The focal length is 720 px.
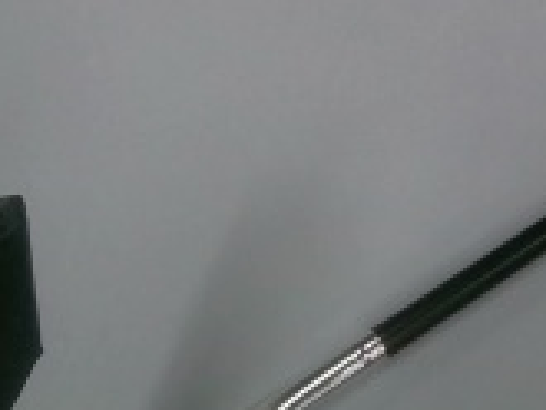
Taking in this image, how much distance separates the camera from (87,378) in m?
0.156

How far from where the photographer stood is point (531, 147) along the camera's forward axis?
18.1 centimetres

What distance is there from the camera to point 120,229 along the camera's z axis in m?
0.168

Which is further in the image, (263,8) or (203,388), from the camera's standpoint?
(263,8)

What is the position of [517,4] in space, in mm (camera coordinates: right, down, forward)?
(67, -55, 196)

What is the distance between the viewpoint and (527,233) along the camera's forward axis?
0.556 ft

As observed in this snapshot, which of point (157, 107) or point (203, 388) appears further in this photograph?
point (157, 107)

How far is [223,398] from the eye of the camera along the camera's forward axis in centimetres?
15.6

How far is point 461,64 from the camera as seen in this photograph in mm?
189

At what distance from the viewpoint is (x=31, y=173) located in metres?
0.171

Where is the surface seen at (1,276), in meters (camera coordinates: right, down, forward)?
(-0.033, 0.008, 0.086)

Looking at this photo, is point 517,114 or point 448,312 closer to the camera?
point 448,312

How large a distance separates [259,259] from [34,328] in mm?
76

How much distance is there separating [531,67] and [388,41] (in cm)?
3.8

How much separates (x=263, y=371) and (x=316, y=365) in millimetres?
12

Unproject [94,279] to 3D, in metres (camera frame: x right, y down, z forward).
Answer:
(-0.041, 0.017, 0.163)

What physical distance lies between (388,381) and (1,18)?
134 millimetres

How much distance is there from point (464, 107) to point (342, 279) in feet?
0.186

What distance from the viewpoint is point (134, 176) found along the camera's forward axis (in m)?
0.173

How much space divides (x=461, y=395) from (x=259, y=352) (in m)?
0.045

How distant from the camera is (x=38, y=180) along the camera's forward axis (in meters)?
0.171
